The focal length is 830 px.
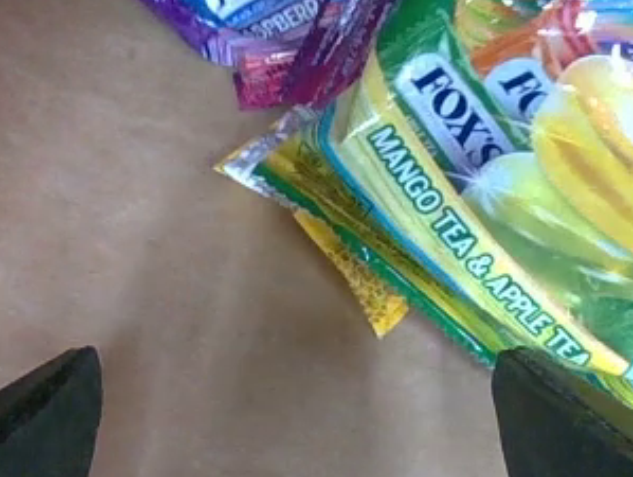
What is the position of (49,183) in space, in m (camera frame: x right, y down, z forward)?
(-0.069, -0.014, 0.212)

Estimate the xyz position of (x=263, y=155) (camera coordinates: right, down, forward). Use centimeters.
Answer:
(-1.3, -1.9, 19.7)

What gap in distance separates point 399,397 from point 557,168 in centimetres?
6.8

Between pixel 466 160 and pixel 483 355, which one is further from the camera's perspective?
pixel 483 355

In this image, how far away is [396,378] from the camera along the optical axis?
201 millimetres

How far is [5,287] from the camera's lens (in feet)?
0.651

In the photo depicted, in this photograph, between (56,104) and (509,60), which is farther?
(56,104)

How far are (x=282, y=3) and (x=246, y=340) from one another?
85 millimetres

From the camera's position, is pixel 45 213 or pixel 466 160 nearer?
pixel 466 160

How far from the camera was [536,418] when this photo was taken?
12.6 centimetres

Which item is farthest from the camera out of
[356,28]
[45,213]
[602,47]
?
[45,213]

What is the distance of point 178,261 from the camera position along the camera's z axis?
0.678 ft

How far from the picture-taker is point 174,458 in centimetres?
19.4

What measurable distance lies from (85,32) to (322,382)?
11.7cm

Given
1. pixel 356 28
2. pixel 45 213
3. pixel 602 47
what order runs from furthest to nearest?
pixel 45 213 > pixel 356 28 > pixel 602 47

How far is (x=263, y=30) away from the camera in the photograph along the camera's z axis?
21.6 centimetres

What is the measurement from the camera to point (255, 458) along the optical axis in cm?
19.3

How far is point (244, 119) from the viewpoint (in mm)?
223

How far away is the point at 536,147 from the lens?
0.166 m

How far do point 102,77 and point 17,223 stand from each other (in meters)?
0.047

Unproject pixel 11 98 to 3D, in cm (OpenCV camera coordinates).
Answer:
(-8.2, -3.7, 22.2)

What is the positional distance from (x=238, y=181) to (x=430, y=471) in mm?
82
